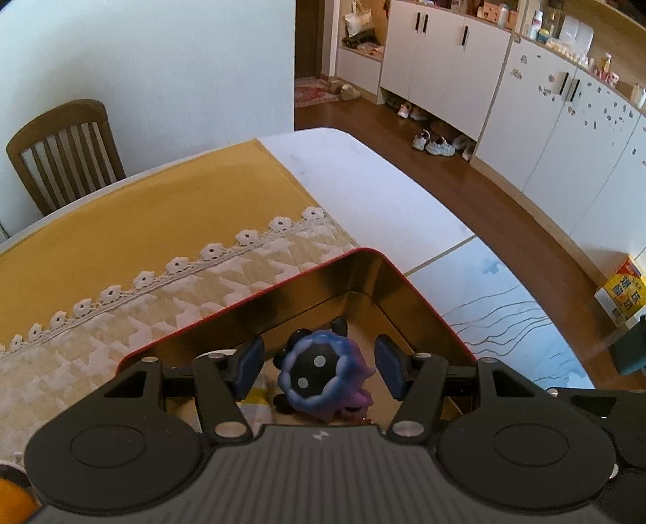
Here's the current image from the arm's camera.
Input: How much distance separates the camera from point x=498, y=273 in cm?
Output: 27.1 cm
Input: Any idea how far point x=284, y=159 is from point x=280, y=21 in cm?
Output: 83.9 cm
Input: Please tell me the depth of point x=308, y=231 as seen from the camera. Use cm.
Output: 28.2 cm
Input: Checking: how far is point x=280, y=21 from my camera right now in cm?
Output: 78.0 cm
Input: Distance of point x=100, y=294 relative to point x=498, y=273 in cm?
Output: 38.8 cm
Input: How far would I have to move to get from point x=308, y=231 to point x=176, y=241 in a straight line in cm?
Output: 12.8 cm
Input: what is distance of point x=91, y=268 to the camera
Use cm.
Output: 24.1 cm
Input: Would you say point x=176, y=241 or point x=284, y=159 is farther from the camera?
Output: point x=284, y=159
